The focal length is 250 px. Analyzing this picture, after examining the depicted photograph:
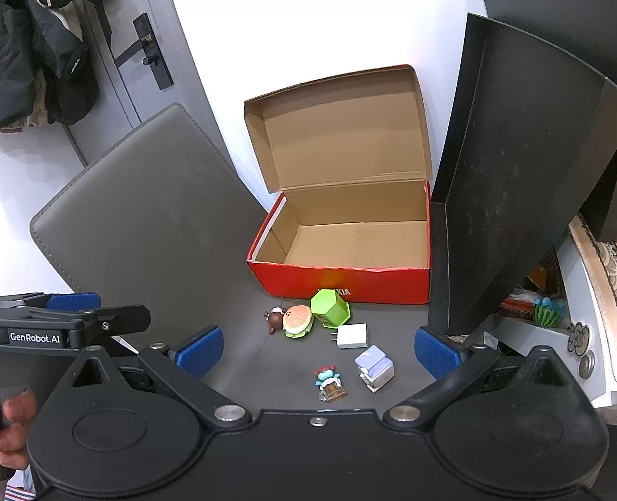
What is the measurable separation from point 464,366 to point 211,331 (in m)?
0.114

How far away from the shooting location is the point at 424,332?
0.109m

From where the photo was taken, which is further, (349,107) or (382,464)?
(349,107)

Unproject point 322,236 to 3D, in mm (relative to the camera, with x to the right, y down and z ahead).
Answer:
(31, -32, 563)

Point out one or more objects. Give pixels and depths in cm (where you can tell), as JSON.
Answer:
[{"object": "burger toy", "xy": [298, 320]}, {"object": "open red cardboard box", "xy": [350, 282]}, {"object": "green hexagonal box", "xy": [330, 309], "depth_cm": 37.8}, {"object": "white charger", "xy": [352, 336]}, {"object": "pale purple cube toy", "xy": [375, 370]}]

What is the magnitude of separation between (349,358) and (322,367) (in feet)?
0.150

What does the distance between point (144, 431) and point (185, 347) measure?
0.178ft

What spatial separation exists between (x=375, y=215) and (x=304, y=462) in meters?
0.510

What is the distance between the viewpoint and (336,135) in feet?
1.403

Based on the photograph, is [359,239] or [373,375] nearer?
[373,375]

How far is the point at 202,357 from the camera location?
10.2 cm

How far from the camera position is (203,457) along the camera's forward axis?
3.7 cm

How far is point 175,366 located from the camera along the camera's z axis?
0.237 ft

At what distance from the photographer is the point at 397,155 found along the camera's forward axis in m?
0.410

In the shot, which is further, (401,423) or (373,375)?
(373,375)

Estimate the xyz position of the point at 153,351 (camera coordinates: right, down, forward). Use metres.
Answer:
(-0.062, 0.039, 0.079)

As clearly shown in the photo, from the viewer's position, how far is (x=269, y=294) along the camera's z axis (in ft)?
1.657

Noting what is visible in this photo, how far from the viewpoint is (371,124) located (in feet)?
1.288
